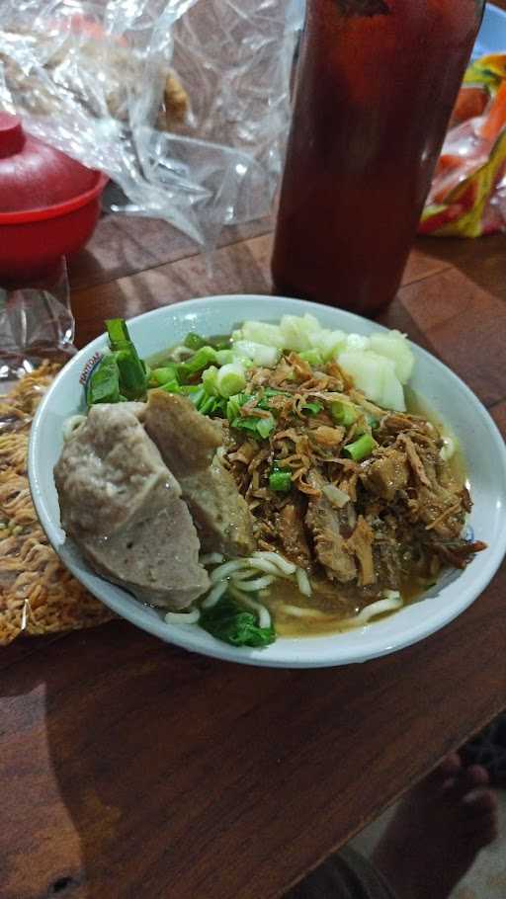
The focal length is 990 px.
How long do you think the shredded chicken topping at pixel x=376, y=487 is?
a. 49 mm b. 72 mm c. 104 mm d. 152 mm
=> c.
